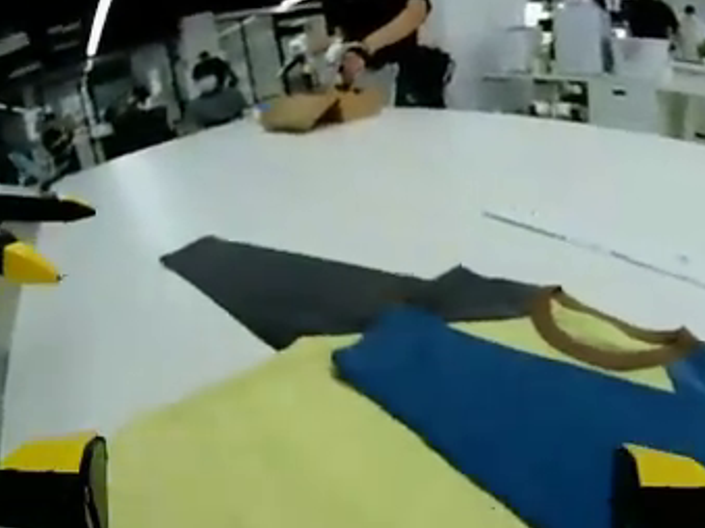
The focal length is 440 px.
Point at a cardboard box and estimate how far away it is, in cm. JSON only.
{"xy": [298, 113], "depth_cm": 129.4}
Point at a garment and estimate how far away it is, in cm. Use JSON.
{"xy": [533, 427], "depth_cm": 22.3}
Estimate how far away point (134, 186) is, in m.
1.034
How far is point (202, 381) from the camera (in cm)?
31.6
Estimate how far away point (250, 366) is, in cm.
32.6
